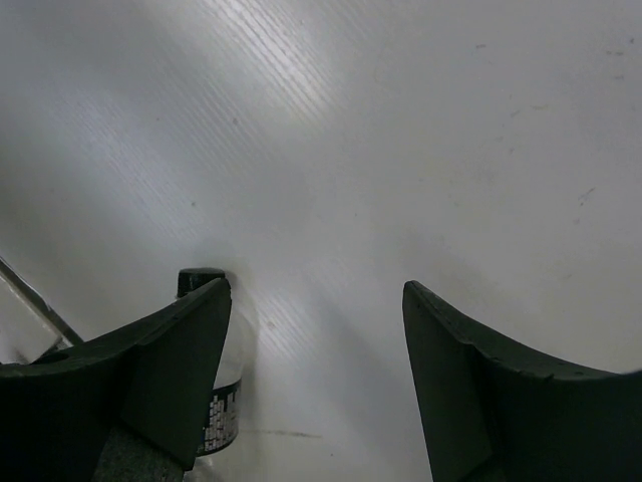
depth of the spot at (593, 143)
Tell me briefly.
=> I'd say 24.5 centimetres.
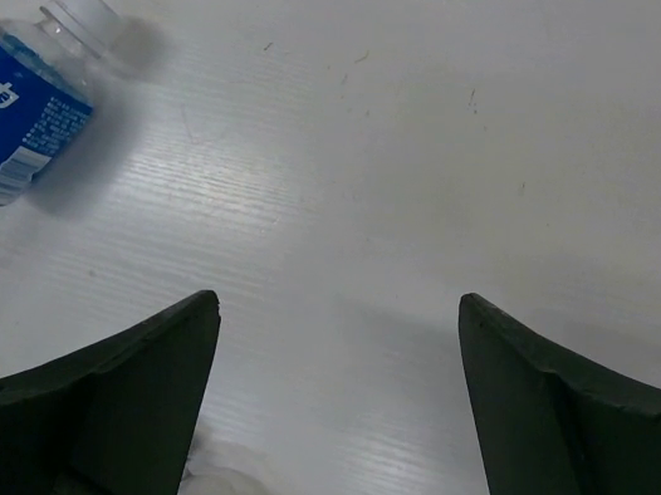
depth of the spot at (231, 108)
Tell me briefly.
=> I'd say 27.4 centimetres.
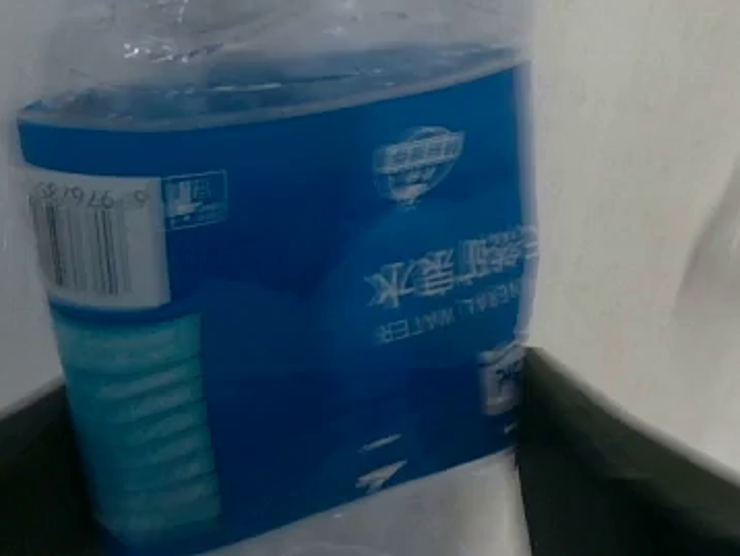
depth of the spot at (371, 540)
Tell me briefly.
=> I'd say 17.5 centimetres.
